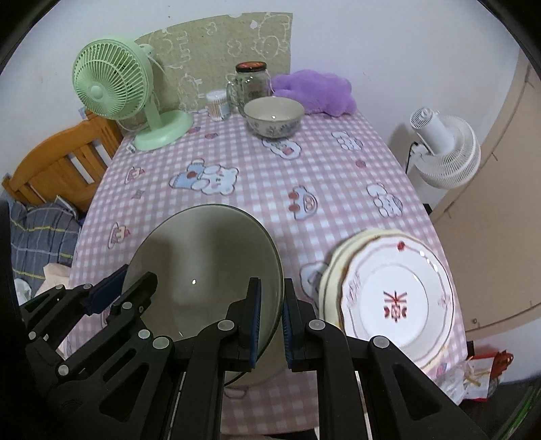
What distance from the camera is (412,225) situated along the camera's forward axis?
308 millimetres

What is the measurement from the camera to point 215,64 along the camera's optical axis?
1.336 ft

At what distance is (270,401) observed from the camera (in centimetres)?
19.0

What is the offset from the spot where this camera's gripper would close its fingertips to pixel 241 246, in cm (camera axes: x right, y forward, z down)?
(-1.9, 0.4, -2.7)

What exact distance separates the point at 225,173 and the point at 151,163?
0.624 feet

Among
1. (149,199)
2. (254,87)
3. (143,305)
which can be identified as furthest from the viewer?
(254,87)

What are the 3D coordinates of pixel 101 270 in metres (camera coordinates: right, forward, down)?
(-0.290, 0.272, 0.067)

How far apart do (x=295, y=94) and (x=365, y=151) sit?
224 millimetres

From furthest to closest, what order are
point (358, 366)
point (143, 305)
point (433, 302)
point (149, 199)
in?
point (149, 199), point (433, 302), point (143, 305), point (358, 366)

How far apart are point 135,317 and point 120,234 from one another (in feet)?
0.925

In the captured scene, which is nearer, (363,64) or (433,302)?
(433,302)

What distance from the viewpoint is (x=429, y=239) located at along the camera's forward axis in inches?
11.55

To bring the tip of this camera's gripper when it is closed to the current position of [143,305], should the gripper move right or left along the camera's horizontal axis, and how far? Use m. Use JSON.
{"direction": "left", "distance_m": 0.089}

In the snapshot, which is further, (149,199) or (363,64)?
(363,64)

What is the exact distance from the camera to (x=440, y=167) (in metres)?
0.474

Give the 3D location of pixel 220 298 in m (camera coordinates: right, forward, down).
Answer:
(-0.038, 0.156, 0.052)

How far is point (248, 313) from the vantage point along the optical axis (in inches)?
3.33

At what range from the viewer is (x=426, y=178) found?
541 mm

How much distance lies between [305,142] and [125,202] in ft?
1.295

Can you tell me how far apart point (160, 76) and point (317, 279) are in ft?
2.038

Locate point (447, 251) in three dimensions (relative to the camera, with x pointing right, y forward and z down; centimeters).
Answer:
(114.9, 97.6, 12.6)

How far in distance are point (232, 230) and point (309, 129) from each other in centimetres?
40.4

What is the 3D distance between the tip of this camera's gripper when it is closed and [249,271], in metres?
0.018

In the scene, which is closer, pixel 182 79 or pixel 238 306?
pixel 238 306

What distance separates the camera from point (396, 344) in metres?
0.194

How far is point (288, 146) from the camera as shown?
404 millimetres

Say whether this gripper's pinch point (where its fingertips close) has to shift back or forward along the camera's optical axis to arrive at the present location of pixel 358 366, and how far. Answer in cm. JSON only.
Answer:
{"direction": "back", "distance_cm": 6.6}
